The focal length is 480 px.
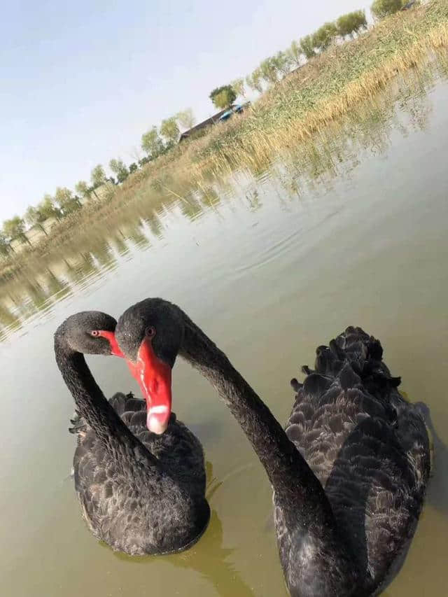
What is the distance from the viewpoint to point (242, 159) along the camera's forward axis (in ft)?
49.4

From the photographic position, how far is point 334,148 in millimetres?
10555

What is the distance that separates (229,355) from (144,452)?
2.09 metres

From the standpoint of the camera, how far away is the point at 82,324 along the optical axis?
2822 mm

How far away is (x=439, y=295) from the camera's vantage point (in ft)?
13.4

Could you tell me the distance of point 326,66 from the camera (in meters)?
20.0

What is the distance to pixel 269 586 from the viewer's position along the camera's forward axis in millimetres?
2652

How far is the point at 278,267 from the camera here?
21.4ft

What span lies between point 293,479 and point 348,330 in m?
1.49

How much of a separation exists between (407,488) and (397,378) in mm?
751

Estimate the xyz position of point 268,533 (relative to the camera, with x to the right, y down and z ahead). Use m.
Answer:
(0.28, 1.46, 2.97)

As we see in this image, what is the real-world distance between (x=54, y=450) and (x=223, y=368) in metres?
3.94

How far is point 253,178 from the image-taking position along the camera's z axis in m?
12.6

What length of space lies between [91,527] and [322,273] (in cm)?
365

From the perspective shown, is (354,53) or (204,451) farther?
(354,53)

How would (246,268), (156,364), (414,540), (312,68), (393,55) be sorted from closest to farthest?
(156,364) → (414,540) → (246,268) → (393,55) → (312,68)

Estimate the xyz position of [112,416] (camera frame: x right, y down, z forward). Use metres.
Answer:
(-0.77, 0.81, 3.27)

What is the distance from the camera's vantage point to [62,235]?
34750mm

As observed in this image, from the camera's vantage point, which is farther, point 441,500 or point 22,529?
point 22,529

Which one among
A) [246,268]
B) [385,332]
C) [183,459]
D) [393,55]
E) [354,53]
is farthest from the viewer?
[354,53]

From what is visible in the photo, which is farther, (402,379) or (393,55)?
(393,55)

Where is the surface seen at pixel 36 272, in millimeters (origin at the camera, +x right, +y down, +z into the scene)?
(-9327, -1290, 23750)

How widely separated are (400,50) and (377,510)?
16.3 meters
